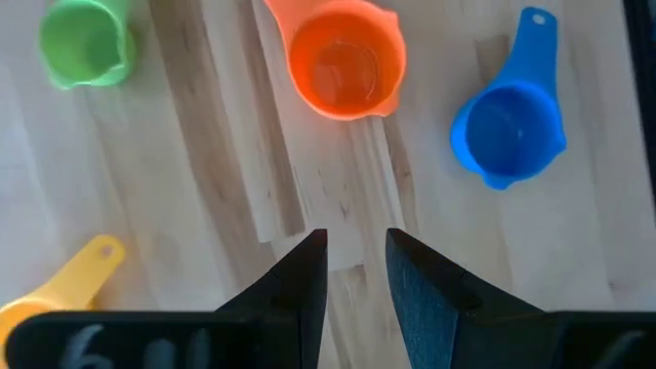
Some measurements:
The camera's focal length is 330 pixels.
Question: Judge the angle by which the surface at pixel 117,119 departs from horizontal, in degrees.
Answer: 0

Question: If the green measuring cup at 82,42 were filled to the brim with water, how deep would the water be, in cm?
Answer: 2.9

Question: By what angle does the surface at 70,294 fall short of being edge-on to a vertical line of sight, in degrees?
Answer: 75

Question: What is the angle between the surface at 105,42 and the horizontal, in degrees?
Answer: 27

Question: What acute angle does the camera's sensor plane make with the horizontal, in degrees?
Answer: 4

